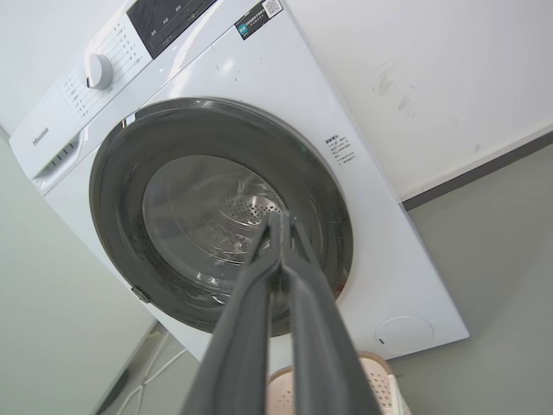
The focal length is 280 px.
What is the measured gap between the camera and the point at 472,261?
0.738 m

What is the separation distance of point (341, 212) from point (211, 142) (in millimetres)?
224

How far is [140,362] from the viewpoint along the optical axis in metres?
1.335

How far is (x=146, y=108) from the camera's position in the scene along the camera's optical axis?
42.0 centimetres

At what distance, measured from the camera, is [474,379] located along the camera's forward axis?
52.6 cm

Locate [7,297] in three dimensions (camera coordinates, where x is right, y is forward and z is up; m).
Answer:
(-0.980, 0.995, -0.326)

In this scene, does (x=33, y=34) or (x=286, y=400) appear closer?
(x=286, y=400)

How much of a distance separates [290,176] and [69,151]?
0.424 meters

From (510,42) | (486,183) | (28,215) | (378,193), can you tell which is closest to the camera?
(378,193)

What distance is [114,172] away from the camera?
1.603 feet

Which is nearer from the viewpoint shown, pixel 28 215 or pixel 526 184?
pixel 526 184

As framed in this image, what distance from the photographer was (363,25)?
85.2 cm

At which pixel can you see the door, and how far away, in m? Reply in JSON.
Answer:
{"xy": [122, 190], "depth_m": 0.513}

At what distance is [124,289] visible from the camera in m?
1.387

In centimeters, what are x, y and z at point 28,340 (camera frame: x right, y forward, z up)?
(-90.5, 100.0, -48.5)

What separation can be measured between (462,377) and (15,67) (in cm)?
178.4

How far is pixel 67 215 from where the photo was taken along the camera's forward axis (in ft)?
1.924

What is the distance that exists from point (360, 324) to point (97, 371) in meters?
1.152
